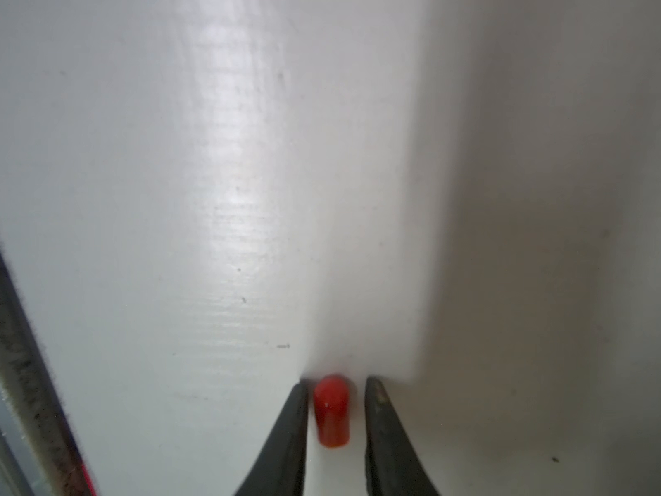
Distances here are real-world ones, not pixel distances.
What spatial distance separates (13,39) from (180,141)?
4.2 cm

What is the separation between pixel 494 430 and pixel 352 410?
53mm

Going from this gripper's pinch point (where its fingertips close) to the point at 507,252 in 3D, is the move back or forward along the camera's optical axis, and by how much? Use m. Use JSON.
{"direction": "back", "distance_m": 0.018}

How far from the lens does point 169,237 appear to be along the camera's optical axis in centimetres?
8.1

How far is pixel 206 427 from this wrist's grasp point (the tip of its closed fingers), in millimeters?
53

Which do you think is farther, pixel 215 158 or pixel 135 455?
pixel 135 455

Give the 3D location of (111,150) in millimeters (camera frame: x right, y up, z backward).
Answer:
(-58, 24, -73)

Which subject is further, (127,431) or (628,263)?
(127,431)

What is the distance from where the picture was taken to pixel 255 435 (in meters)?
0.11

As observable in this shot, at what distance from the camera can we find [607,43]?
2.38 inches

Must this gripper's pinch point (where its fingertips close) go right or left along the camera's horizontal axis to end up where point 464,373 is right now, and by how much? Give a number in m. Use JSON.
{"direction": "right", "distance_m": 0.044}

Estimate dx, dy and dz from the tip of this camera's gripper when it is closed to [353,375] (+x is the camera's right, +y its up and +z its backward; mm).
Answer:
(7, 8, 0)

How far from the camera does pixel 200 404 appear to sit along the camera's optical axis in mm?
105

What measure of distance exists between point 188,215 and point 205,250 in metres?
0.01

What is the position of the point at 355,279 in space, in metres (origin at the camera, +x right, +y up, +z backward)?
(0.008, -0.009, -0.084)

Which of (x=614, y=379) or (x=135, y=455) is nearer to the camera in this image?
(x=614, y=379)

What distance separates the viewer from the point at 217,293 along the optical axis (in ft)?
0.29

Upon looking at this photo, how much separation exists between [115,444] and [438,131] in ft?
0.52

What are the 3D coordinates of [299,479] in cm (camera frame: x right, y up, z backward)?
(-0.9, -6.2, -8.1)

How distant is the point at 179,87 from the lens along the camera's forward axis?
0.07m

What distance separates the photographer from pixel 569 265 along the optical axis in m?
0.08

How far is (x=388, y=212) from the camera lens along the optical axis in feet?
0.25

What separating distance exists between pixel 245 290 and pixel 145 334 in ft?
0.13

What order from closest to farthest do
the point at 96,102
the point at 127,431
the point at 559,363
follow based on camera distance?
the point at 96,102 < the point at 559,363 < the point at 127,431

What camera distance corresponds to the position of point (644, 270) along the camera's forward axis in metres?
0.08

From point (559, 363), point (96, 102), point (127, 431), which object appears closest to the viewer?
point (96, 102)
